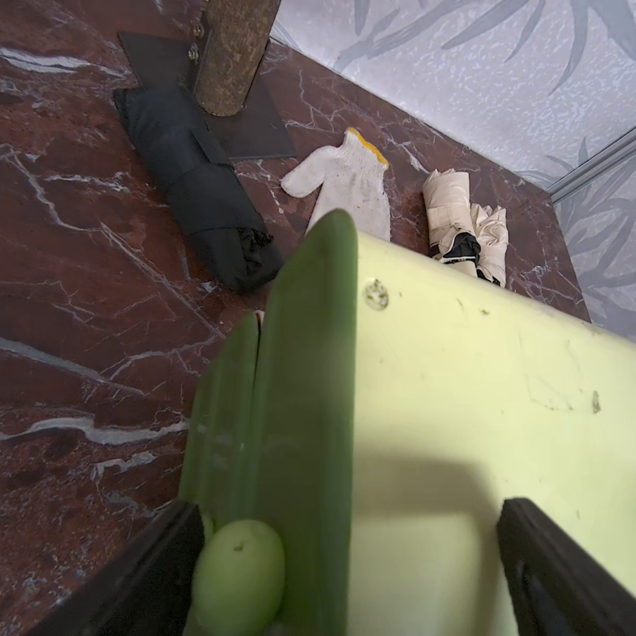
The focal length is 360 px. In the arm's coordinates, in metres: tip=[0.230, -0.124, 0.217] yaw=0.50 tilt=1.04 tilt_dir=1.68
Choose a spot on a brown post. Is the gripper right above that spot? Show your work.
Brown post: at (240, 20)
Where the gripper would land: (350, 518)
Error right in the picture ≈ -0.043 m
Error up in the picture ≈ 0.345 m
Picture right, in the arm's axes = (cos(yaw), sin(yaw)) = (cos(0.50), sin(0.50)) = (0.878, 0.479)
Picture up, in the arm's axes = (-sin(yaw), cos(yaw)) = (-0.479, 0.878)
Move = error right · picture right + error up · picture up = -0.043 · (0.878, 0.479) + 0.345 · (-0.479, 0.878) = (-0.203, 0.282) m
Goal = tip + move = (0.230, -0.124) + (-0.203, 0.282) = (0.027, 0.158) m
Distance to move = √((-0.203)² + 0.282²) = 0.347 m
Lined up (within 0.02 m)? 0.347 ≥ 0.02, so no
